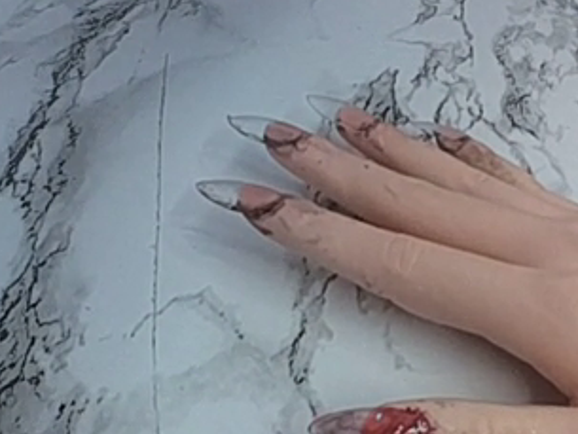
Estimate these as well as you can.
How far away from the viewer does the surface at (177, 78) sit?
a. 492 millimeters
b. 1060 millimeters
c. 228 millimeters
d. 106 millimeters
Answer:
c.
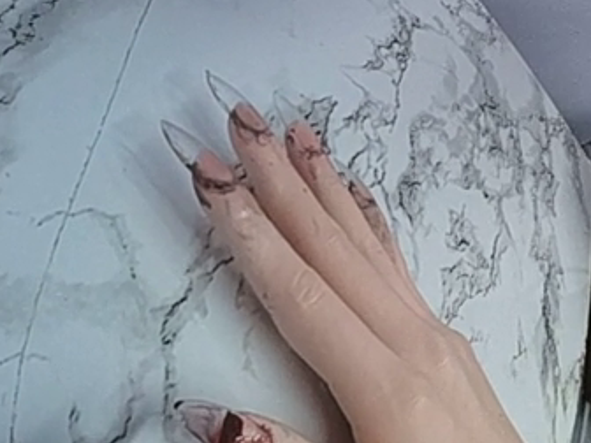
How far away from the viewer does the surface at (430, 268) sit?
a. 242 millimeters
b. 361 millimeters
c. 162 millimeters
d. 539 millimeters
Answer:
a.
